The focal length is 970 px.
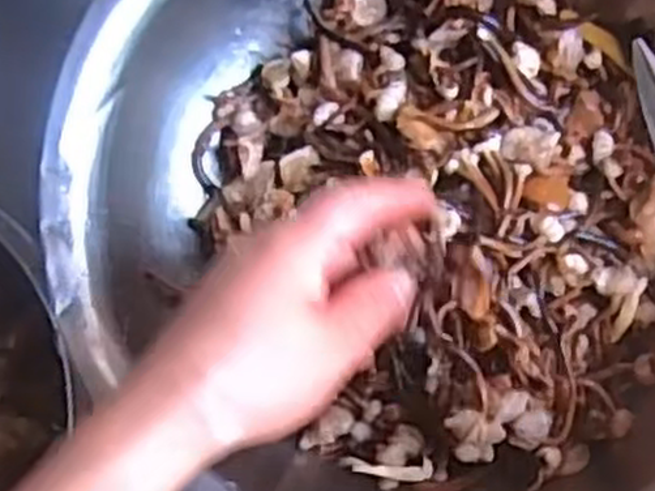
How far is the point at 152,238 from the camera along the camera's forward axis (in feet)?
1.611

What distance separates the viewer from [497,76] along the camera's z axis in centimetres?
47.1

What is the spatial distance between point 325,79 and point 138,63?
88 millimetres

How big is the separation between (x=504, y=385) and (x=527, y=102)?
13.9 centimetres

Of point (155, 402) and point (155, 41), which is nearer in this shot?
point (155, 402)

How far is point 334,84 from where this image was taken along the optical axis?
490 millimetres

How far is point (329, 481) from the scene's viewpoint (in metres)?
0.478

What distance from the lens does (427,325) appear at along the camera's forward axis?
434mm

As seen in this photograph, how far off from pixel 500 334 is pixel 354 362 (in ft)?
0.345

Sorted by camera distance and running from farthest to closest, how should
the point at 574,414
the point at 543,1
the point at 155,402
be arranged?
1. the point at 543,1
2. the point at 574,414
3. the point at 155,402

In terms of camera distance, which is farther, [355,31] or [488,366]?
[355,31]

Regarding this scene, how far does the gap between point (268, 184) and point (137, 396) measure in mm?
193

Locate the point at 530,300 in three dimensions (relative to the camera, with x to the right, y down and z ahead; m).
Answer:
(0.096, 0.026, 0.450)

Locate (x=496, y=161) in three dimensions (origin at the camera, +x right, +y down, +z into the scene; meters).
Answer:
(0.081, -0.040, 0.456)

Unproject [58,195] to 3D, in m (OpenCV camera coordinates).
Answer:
(-0.117, -0.022, 0.451)

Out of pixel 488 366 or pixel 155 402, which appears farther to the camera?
pixel 488 366

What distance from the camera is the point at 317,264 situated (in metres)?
0.365

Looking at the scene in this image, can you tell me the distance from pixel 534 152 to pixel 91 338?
0.218 meters

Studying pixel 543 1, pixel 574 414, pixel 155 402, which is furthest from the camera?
pixel 543 1

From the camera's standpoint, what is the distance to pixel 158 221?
1.630 feet

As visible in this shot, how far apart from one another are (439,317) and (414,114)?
0.101 meters

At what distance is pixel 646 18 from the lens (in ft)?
1.566

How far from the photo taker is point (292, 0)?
0.516 m
